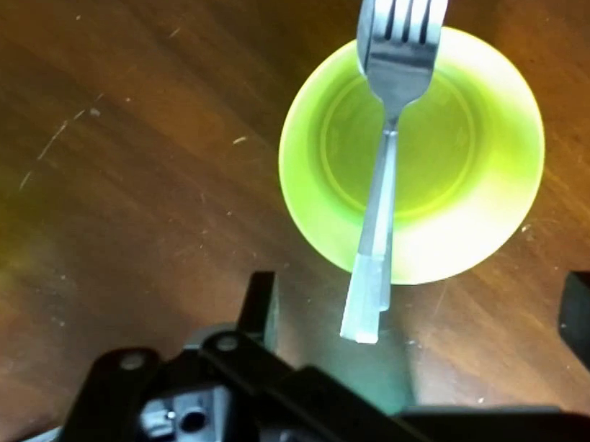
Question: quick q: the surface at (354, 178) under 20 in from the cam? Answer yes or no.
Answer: Yes

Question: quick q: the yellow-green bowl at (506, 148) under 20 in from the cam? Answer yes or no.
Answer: Yes

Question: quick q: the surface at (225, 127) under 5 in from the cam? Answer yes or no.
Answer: No

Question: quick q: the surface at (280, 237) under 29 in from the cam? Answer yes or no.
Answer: Yes

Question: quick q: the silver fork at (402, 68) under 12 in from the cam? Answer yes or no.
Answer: Yes

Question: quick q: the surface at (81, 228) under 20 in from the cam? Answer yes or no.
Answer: Yes

